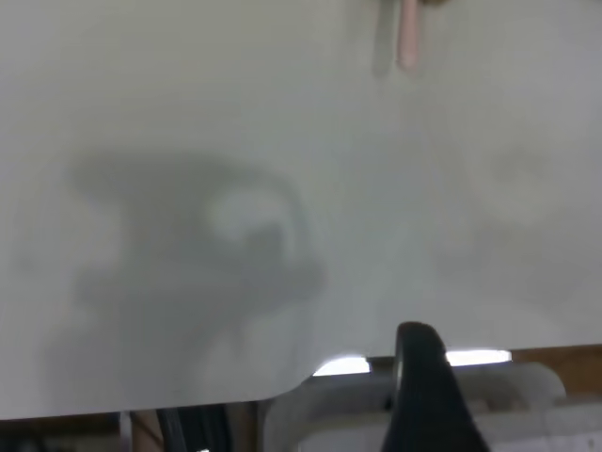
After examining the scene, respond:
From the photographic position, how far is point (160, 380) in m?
0.38

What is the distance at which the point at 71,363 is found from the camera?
368 millimetres

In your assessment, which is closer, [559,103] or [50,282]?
[50,282]

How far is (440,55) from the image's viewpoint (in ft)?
1.31

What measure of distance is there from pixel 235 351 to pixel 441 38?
0.837 feet

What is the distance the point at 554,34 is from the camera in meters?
0.41

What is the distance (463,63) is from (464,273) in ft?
0.48

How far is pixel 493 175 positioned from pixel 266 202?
16.3 cm

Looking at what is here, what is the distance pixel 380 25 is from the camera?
38.9 cm

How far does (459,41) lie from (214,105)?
0.17 metres

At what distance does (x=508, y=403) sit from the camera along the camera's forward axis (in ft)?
1.40

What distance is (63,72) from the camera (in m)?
0.35

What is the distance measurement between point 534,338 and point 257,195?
0.23m

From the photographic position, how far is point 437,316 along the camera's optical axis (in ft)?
1.35

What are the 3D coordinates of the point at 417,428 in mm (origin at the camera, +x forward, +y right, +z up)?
(83, 16, -28)

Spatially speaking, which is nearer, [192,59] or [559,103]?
[192,59]

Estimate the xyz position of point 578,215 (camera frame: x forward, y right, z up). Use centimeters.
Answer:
(42.6, 19.9, 1.3)

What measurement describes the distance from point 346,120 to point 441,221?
0.322ft

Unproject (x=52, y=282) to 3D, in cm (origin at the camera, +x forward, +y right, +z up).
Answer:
(36.2, -15.9, -3.1)

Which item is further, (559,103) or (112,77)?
(559,103)

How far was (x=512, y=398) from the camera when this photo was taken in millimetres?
429
